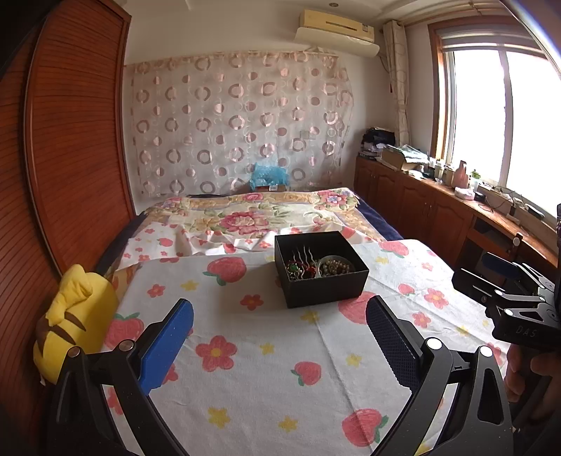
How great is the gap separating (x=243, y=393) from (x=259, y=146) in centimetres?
211.4

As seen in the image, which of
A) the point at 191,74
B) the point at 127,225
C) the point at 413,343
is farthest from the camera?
the point at 191,74

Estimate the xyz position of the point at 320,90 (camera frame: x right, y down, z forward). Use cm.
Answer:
(40.0, -147.6, 175.7)

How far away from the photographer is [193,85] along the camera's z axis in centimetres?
153.4

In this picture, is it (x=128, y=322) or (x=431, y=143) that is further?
(x=431, y=143)

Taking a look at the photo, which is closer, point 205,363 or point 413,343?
point 413,343

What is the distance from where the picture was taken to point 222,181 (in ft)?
6.812

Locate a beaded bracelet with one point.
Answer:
[336, 266]

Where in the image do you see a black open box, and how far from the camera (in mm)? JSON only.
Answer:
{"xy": [324, 285], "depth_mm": 302}

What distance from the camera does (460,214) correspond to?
101.4 centimetres

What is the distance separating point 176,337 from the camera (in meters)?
0.085

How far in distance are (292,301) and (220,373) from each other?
147 millimetres

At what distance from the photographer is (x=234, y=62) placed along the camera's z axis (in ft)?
4.915

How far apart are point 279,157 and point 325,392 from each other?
2141 mm

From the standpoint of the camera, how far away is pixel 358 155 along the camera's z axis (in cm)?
217.2

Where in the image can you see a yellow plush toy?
(74, 315)

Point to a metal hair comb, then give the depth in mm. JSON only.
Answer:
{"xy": [308, 256], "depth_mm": 407}

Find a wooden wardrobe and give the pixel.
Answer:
[69, 147]

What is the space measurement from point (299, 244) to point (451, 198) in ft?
4.297

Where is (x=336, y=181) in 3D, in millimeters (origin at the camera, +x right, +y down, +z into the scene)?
(622, -628, 2273)

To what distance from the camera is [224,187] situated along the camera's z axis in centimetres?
211.4

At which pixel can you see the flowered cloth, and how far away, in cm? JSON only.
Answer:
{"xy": [253, 378], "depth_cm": 21.6}

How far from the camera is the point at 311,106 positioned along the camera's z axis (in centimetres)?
183.6
